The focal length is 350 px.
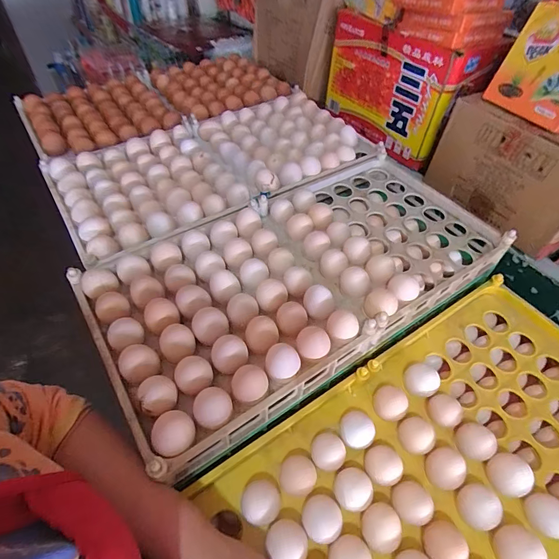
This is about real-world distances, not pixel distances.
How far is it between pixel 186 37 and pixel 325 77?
20.25 inches

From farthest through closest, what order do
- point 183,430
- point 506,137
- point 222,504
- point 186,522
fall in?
point 506,137, point 222,504, point 183,430, point 186,522

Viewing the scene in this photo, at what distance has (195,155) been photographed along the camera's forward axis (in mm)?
660

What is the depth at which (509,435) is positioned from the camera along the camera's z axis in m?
0.443

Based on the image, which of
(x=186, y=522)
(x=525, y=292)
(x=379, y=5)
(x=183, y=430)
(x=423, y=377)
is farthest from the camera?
(x=379, y=5)

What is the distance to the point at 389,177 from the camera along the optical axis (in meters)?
0.678

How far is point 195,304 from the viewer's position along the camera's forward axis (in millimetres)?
448

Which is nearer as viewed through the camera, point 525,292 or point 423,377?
point 423,377

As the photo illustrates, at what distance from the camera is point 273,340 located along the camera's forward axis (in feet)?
1.396

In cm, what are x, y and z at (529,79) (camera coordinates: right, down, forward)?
(38.9, -31.1, 54.9)

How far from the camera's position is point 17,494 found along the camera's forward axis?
0.213 m

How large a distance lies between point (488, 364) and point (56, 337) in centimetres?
169.1

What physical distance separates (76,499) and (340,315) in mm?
312

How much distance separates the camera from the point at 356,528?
37.9cm

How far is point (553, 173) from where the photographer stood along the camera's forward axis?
529 millimetres

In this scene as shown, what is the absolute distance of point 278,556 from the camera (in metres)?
0.338

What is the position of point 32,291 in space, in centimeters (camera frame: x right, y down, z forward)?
(-122.0, 5.9, 174.1)

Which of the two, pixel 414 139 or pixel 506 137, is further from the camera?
pixel 414 139

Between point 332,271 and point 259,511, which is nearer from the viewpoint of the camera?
point 259,511

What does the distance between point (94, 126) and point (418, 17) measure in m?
0.661

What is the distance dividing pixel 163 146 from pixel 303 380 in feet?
1.753

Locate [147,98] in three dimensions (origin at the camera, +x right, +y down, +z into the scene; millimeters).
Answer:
(-291, -398, 776)

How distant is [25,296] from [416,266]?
1.888 m
